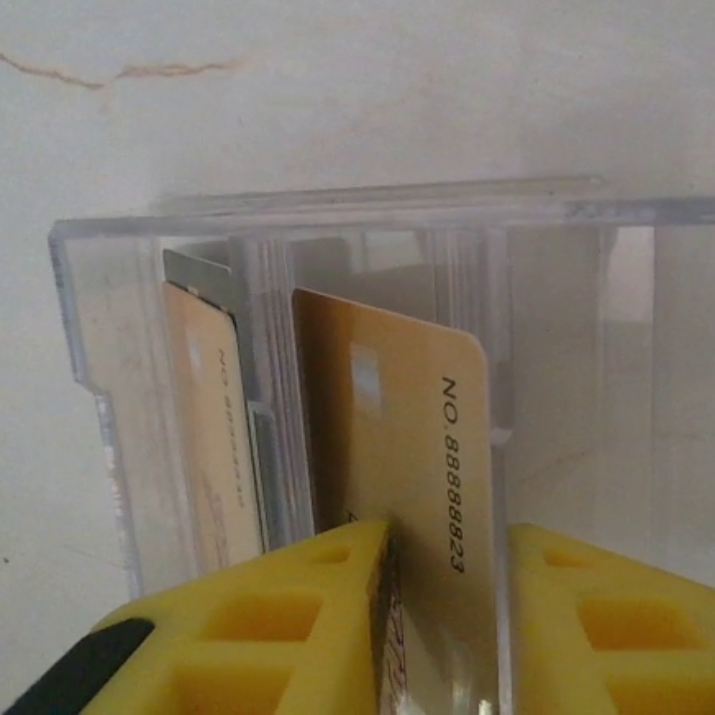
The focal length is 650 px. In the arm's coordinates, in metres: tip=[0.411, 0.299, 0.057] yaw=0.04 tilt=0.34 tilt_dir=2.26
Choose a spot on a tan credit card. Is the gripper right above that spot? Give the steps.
Tan credit card: pixel (396, 386)
Spot straight below the gripper: (447, 551)
Gap right in the image ≈ -0.006 m
Gap up in the image ≈ 0.026 m
Image right, in the arm's axes = (cos(yaw), sin(yaw)) = (cos(0.04), sin(0.04)) = (0.999, 0.040)
Image up, in the arm's axes = (-sin(yaw), cos(yaw)) = (-0.040, 0.999)
Move = gap right × image right + gap up × image up = -0.006 × (0.999, 0.040) + 0.026 × (-0.040, 0.999) = (-0.007, 0.026) m
Target = tip + move = (0.411, 0.299) + (-0.007, 0.026) = (0.404, 0.325) m
Length of the move = √((-0.007)² + 0.026²) = 0.027 m
Lined up (within 0.02 m)? 0.027 ≥ 0.02, so no
